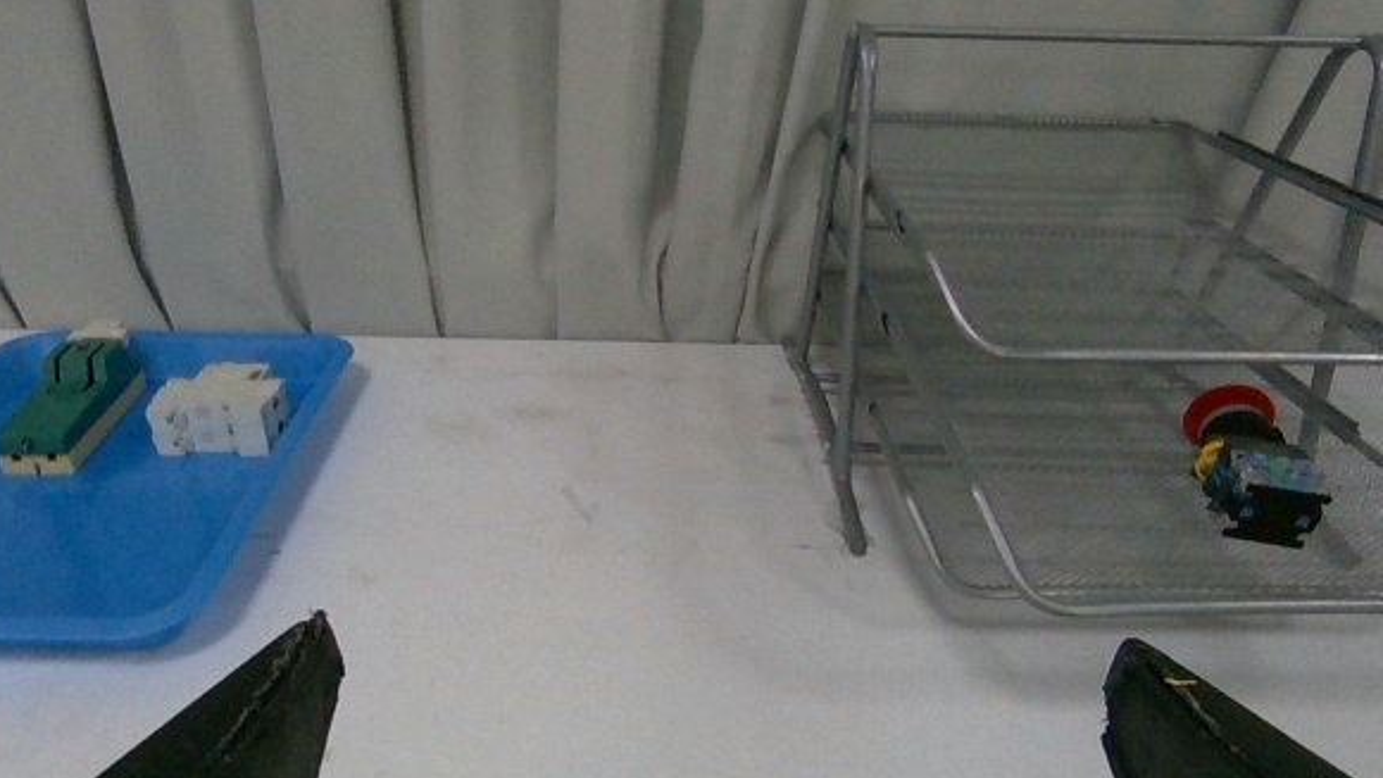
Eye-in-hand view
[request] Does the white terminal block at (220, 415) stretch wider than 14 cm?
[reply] No.
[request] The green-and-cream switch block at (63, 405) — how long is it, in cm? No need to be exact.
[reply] It's 12 cm long.
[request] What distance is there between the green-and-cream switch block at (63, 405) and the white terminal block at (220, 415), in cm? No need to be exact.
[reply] My estimate is 11 cm.
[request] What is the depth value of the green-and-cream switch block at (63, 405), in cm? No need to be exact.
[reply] About 60 cm from the camera.
